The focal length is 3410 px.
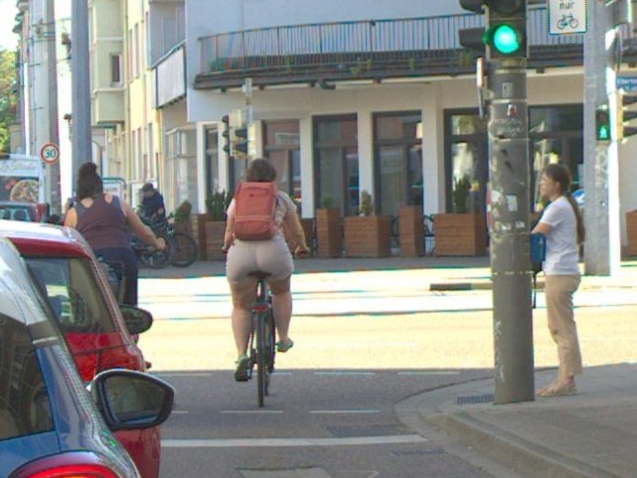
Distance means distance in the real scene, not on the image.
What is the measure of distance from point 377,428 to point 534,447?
3377mm

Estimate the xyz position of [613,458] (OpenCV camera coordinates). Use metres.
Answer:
(1.56, 1.15, 18.04)

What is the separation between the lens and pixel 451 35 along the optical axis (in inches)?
2925

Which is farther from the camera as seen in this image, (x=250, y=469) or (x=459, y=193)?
(x=459, y=193)

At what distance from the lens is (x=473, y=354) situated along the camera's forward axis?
100 ft

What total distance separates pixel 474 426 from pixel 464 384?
453 centimetres

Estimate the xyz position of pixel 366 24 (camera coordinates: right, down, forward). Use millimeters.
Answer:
(1025, -4634, 74128)

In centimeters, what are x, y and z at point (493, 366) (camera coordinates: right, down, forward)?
(149, 108, 2913)

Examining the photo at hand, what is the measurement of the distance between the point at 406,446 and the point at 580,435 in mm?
1762

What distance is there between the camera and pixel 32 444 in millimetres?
6265

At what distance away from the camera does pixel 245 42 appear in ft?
243

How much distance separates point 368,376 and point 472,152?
4320 cm

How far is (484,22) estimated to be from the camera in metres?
74.4

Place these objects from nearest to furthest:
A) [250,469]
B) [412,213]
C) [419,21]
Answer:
[250,469] < [412,213] < [419,21]

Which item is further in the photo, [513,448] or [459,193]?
[459,193]

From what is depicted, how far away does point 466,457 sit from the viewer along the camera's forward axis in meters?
20.3

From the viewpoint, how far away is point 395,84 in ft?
237

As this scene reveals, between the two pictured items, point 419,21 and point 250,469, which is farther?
point 419,21

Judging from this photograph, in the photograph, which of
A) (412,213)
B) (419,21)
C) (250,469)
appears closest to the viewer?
(250,469)

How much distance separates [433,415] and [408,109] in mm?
48636

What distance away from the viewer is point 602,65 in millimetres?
65144

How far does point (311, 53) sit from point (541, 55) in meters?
9.46

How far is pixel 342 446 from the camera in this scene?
843 inches
